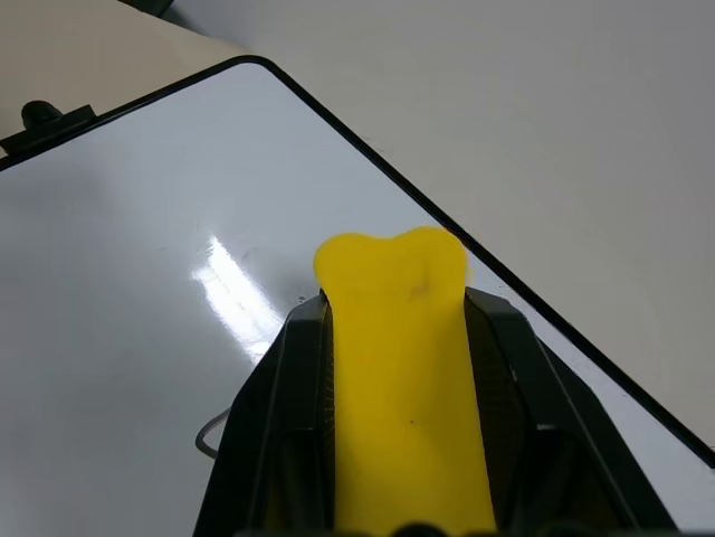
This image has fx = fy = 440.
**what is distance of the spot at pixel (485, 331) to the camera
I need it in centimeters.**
8.1 centimeters

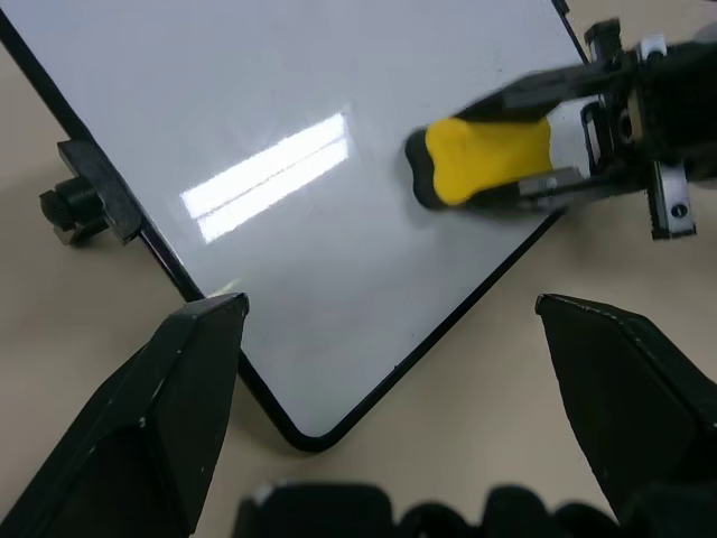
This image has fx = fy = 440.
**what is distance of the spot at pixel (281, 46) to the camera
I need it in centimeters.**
16.5 centimeters

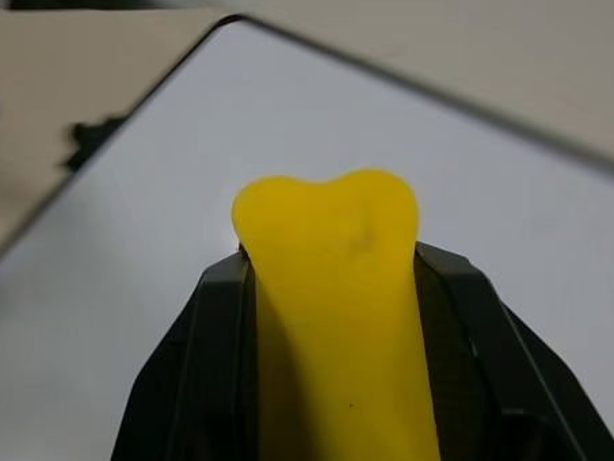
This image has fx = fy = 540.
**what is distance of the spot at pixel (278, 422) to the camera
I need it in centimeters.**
8.4 centimeters

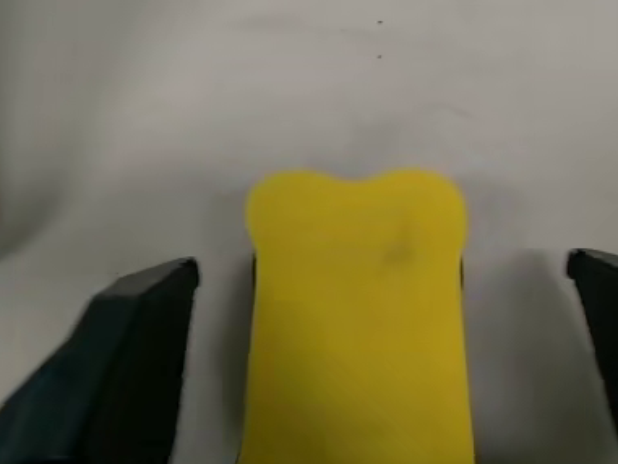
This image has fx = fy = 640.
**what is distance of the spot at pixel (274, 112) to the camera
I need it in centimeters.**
12.4 centimeters

